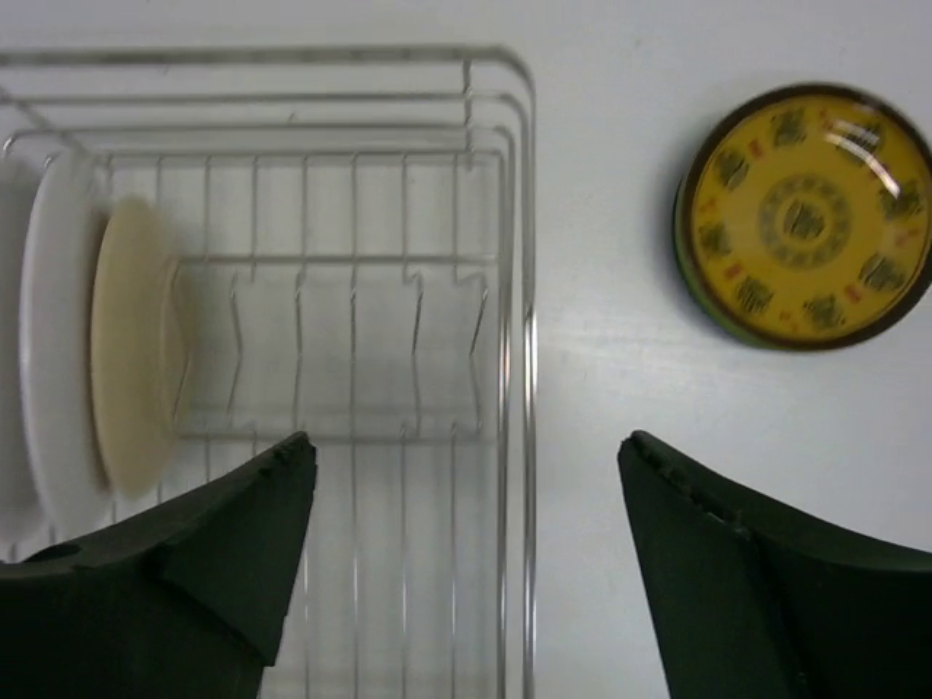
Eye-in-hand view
Lateral avoidance of the yellow plate at (804,216): which direction should the gripper move?
Answer: Left.
To place the cream plate at (134,342) at the yellow plate at (804,216), which direction across the image would it travel, left or right?
Answer: Right.
Which sideways direction, as seen in the image, moves the gripper away from the white plate at (58,335)?
Answer: Right.
Is the yellow plate at (804,216) supposed to come closer to the camera or go farther from the camera to get to the white plate at (58,335)?
Answer: Closer.
moving the gripper 20 cm forward: do the fingertips end up short of the cream plate at (134,342)?
Answer: No.
The yellow plate at (804,216) remains still. In the picture, must the cream plate at (134,342) travel down or up to get to it?
Answer: Up.
Vertically in the image, from the white plate at (58,335) to the yellow plate at (804,216): up or down?
Answer: Up.
